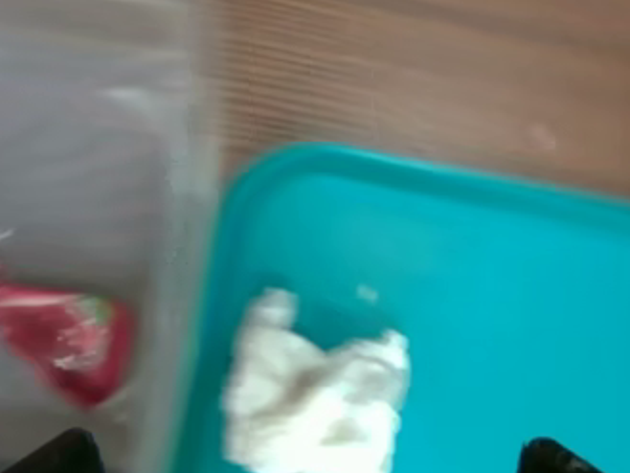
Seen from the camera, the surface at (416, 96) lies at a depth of 0.303 meters.
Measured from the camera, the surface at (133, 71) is 0.283 meters away.
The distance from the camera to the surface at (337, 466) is 0.275 meters.
